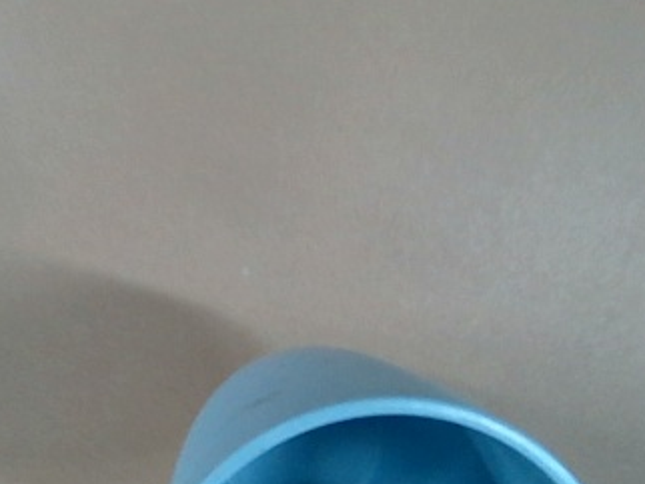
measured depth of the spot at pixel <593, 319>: 27.8 cm.
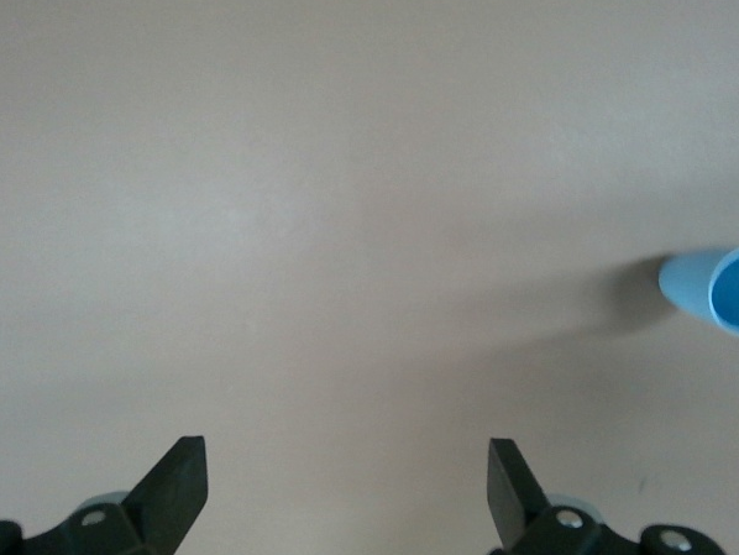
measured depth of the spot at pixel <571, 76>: 49.2 cm.
